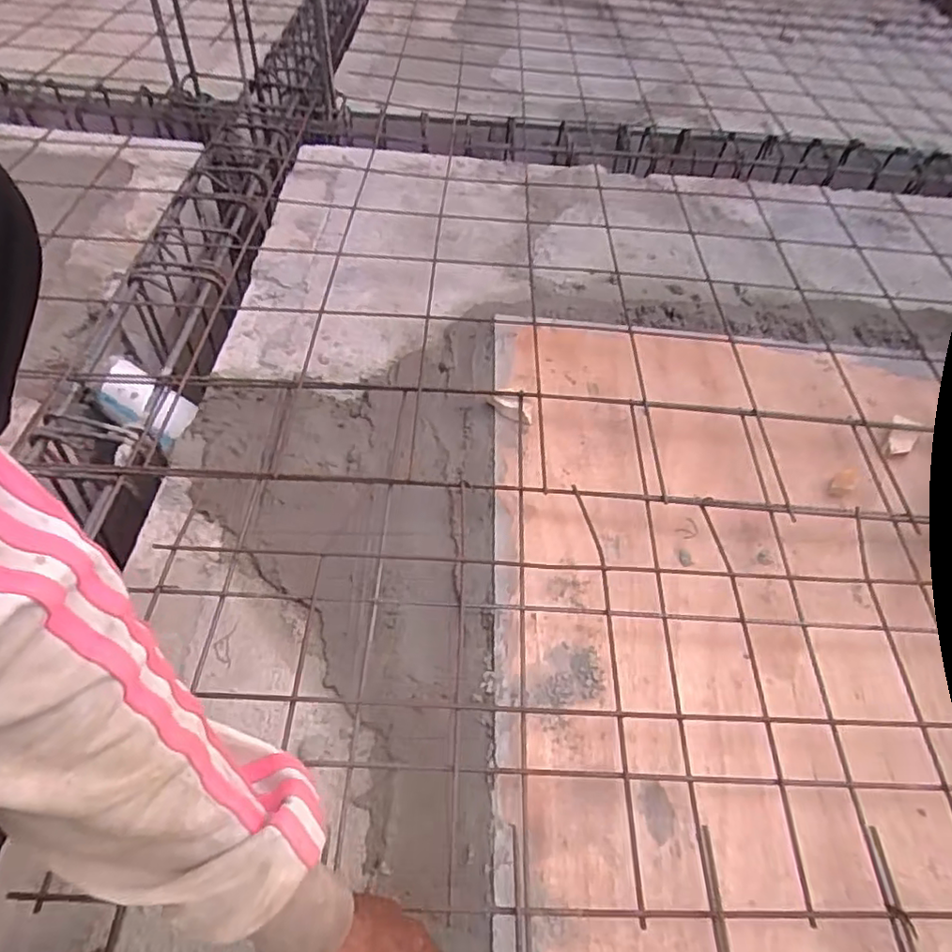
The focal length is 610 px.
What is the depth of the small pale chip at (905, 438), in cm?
83.9
